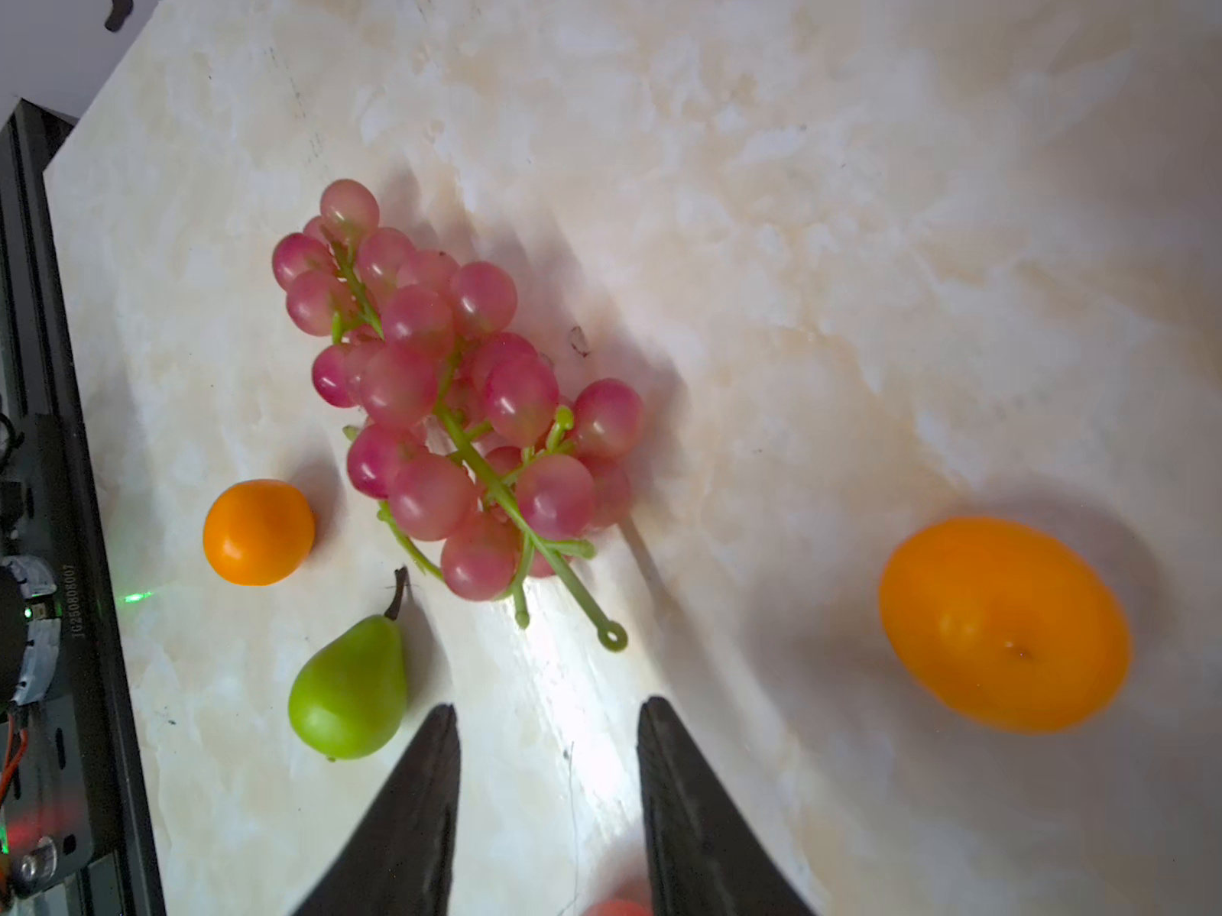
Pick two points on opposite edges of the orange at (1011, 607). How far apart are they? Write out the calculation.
Physical size ≈ 3.1 cm
Edges: (963, 713), (1045, 535)
Apparent size = √((1045 - 963)² + (713 - 535)²) = 196 px
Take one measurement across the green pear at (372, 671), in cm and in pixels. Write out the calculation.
Physical size ≈ 2.7 cm
Edges: (338, 638), (406, 704)
Apparent size = √((406 - 338)² + (704 - 638)²) = 95 px
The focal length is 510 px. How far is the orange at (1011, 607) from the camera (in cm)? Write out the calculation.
Depth = focal length · physical size / apparent size = 510 · 3.1 / 196 = 8.1 cm
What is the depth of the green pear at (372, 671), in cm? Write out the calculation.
Depth = focal length · physical size / apparent size = 510 · 2.7 / 95 = 14.5 cm
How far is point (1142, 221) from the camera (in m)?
0.10
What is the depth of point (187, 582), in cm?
21.3
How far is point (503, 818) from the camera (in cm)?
14.3
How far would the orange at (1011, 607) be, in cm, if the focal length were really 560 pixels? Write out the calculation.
Depth = focal length · physical size / apparent size = 560 · 3.1 / 196 = 8.9 cm
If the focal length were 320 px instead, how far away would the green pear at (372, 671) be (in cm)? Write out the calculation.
Depth = focal length · physical size / apparent size = 320 · 2.7 / 95 = 9.1 cm
